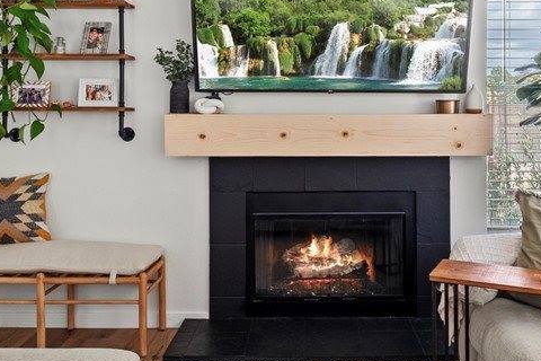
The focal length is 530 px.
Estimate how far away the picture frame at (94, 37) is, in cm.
307.0
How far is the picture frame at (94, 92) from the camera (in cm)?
306.0
